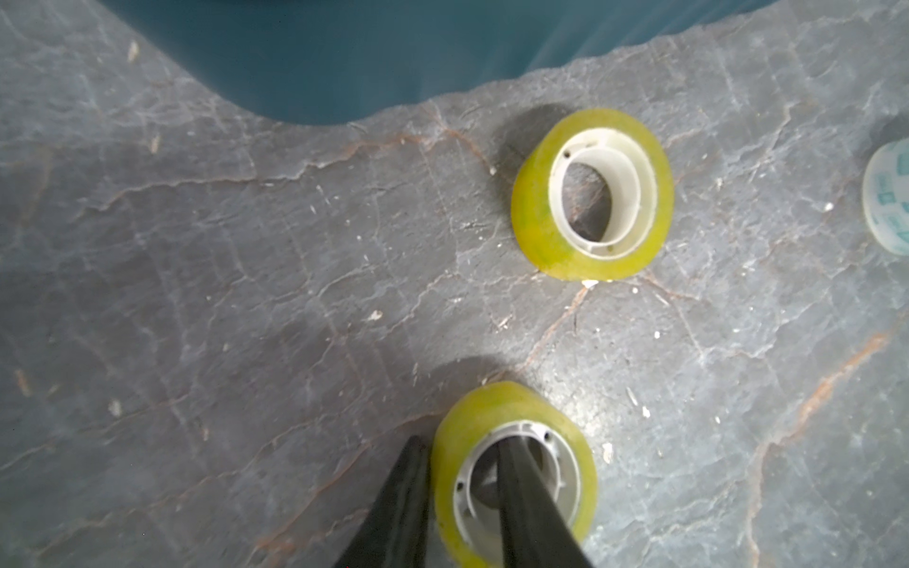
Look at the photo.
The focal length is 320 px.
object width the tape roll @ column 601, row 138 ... 0.048 meters
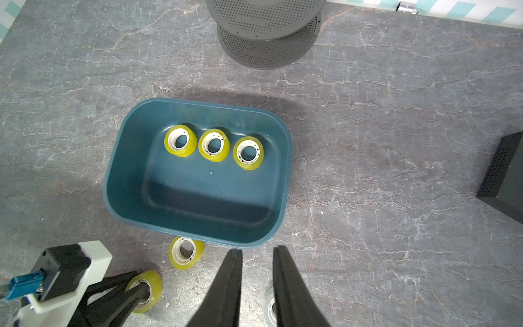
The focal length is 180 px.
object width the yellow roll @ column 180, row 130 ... 0.053 meters
